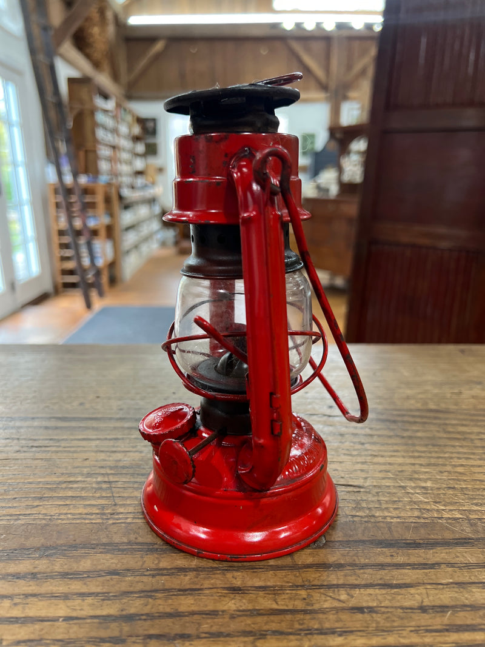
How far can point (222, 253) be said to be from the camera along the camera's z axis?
1.34 ft

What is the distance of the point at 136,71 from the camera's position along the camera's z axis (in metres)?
6.36

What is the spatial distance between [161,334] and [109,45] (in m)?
4.86

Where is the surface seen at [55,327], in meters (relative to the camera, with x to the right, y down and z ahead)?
(-1.21, 0.02, 2.85)

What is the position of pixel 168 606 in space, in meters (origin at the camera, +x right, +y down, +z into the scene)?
(-0.06, 0.23, 0.35)

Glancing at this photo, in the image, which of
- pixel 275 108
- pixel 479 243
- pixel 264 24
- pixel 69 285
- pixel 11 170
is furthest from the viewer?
pixel 264 24

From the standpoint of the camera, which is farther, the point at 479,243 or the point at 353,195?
the point at 353,195

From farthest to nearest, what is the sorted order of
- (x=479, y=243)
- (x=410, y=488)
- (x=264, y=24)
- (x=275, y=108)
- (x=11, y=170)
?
1. (x=264, y=24)
2. (x=11, y=170)
3. (x=479, y=243)
4. (x=410, y=488)
5. (x=275, y=108)

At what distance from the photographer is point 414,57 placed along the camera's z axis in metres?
1.52

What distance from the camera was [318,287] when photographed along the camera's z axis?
410 millimetres

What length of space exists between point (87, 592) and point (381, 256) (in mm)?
1582

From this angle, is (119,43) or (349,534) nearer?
(349,534)

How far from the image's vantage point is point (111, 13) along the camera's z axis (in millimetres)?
5664

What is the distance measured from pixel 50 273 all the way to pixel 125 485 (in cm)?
343

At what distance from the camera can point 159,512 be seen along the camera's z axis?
0.44 m

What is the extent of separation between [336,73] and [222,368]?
6954mm

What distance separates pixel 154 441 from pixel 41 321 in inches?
110

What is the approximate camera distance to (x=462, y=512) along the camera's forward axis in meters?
0.47

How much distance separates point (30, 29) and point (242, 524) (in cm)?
371

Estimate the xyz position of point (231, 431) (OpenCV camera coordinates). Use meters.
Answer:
(-0.01, 0.11, 0.45)

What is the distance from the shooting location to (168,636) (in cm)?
33

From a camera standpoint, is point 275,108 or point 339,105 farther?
point 339,105

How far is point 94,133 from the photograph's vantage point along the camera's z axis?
13.3ft
